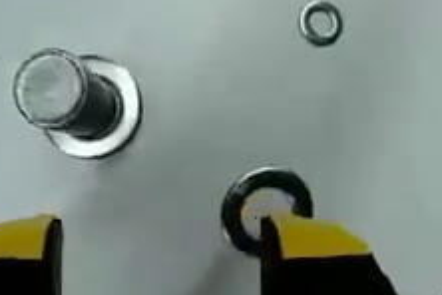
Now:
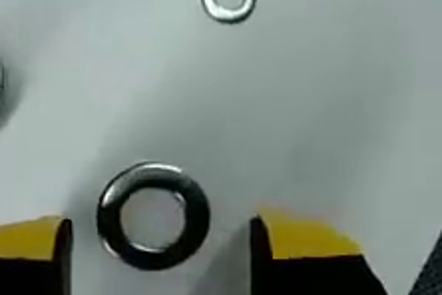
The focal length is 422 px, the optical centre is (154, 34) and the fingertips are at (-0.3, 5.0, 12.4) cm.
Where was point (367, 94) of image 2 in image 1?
[413, 106]
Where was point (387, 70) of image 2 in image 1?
[429, 84]
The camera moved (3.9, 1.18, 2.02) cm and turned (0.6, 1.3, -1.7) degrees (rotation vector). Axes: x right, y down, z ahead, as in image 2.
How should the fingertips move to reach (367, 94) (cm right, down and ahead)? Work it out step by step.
In image 1: (413, 106)
Lens distortion: too large to triangulate
Estimated depth ≈ 13.9 cm
Right of the camera ≈ 7.7 cm
Down from the camera ≈ 2.2 cm
From the fingertips = (right, down, depth) - fingertips = (7.7, 2.2, 13.9) - (-0.3, 5.0, 12.4) = (8.0, -2.8, 1.5) cm
If I closed now, would that point be between the fingertips? no
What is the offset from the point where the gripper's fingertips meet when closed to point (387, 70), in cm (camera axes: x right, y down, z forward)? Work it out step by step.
In image 1: (429, 84)
Lens distortion: too large to triangulate
Estimated depth ≈ 14.2 cm
Right of the camera ≈ 8.8 cm
Down from the camera ≈ 1.4 cm
From the fingertips = (right, down, depth) - fingertips = (8.8, 1.4, 14.2) - (-0.3, 5.0, 12.4) = (9.1, -3.6, 1.8) cm
If I closed now, would that point be between the fingertips? no
